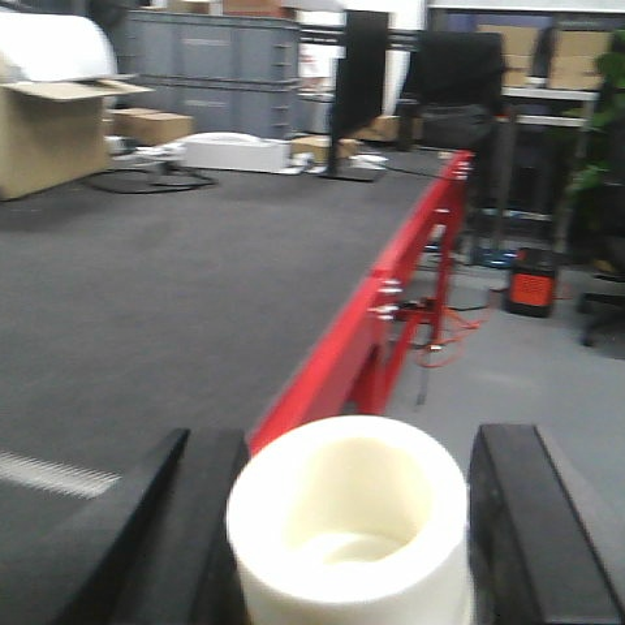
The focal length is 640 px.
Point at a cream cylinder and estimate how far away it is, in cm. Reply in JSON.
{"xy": [345, 513], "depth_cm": 11.1}
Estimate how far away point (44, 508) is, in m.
0.54
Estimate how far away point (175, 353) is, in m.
0.82
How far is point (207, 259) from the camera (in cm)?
106.1
